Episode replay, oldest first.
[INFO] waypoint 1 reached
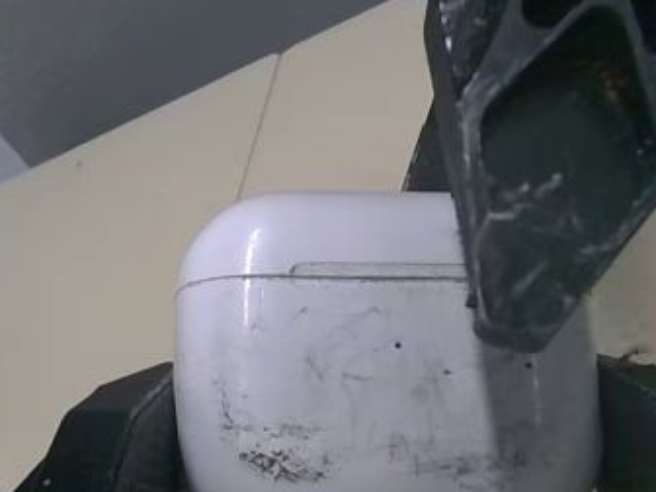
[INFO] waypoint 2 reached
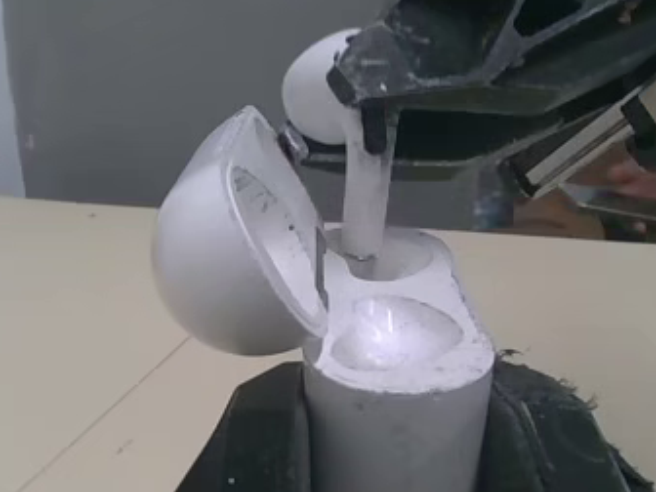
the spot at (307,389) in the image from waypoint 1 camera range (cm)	8
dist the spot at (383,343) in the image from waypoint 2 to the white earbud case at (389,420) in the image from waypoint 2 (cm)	1
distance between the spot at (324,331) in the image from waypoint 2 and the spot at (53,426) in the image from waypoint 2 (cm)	28
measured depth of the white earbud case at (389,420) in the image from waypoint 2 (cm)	7
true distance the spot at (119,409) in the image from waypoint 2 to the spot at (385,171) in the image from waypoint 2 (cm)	28
